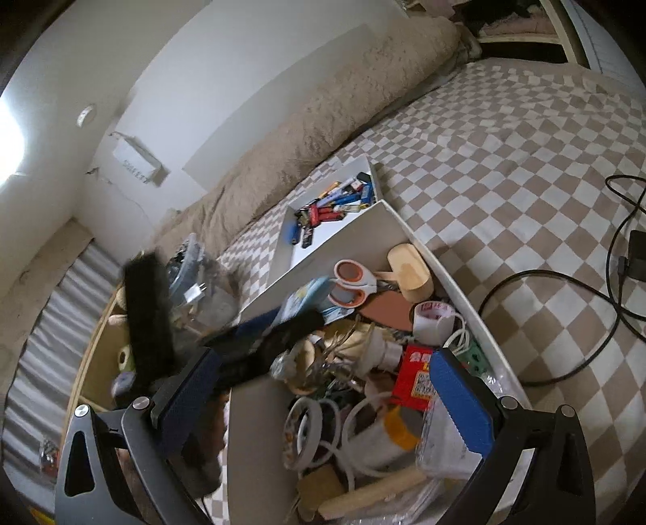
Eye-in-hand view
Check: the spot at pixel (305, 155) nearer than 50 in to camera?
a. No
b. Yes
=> b
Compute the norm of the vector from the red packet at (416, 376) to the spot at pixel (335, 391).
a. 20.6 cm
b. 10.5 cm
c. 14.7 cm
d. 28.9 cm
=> b
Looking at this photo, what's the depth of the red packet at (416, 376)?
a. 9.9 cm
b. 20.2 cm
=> b
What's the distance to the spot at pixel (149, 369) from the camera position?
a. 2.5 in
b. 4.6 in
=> b
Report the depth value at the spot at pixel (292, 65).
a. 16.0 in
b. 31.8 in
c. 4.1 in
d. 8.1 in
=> b
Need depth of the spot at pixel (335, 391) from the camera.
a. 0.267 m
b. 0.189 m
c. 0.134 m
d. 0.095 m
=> a
